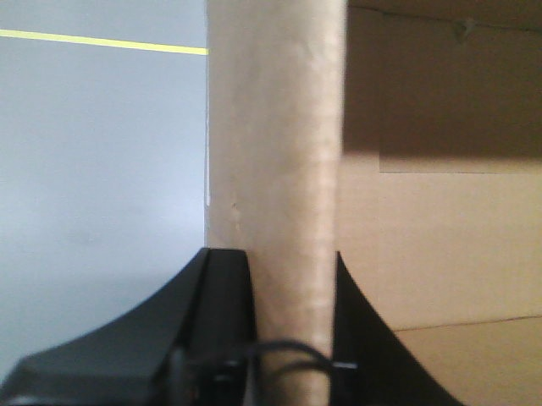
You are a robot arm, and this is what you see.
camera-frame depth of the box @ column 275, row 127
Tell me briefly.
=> 3.4in, roughly.
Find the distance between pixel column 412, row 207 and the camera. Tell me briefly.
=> 13.2in.
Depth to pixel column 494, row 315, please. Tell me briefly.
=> 14.1in or so.
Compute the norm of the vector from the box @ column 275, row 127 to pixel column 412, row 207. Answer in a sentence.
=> That's roughly 10.8in.
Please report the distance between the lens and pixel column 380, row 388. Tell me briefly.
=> About 2.4in.
